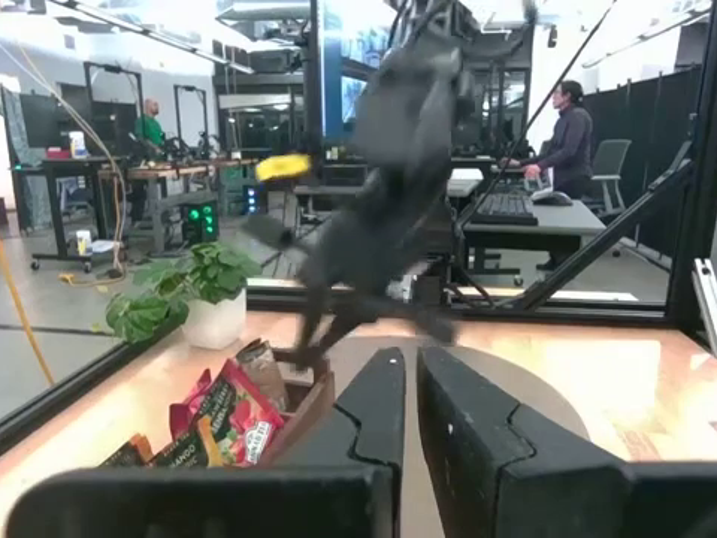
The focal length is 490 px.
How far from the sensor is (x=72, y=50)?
14.587 ft

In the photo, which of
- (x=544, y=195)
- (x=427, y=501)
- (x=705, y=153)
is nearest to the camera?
(x=427, y=501)

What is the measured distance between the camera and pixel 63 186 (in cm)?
428.6

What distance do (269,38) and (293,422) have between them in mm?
4795

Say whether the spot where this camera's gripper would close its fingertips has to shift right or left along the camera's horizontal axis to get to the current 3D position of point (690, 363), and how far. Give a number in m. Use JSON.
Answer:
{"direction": "right", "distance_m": 0.392}

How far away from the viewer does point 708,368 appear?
564mm

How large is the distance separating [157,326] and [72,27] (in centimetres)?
505.4

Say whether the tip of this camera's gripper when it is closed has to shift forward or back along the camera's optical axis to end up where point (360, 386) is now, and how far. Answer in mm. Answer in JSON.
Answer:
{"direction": "back", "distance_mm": 27}

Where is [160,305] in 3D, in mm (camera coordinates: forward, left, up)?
(572, 235, -44)

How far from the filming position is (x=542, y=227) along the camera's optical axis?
111.1 cm

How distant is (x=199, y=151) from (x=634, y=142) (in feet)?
12.52

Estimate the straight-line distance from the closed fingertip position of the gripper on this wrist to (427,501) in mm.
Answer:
294

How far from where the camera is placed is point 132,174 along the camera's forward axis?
421.2cm

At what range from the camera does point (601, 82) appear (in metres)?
4.18

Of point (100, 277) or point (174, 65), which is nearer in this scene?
point (100, 277)

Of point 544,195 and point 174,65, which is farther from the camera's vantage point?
point 174,65

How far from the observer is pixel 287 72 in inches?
180.85

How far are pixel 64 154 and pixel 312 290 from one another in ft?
14.87

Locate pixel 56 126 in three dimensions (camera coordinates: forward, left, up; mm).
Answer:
(4143, 2603, 1227)

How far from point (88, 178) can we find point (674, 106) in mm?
4588

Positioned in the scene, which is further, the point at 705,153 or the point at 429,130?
the point at 705,153

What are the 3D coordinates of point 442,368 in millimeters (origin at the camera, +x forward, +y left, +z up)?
(90, -16, -19)

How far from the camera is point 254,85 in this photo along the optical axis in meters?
4.65

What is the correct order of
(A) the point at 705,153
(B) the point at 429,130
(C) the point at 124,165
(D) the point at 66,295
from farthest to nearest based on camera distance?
(C) the point at 124,165 > (D) the point at 66,295 > (A) the point at 705,153 > (B) the point at 429,130

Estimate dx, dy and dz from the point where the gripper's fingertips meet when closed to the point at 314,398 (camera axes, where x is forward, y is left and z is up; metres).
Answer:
(0.296, 0.047, -0.088)

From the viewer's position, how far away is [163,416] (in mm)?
472

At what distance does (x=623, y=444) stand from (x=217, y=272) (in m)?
0.45
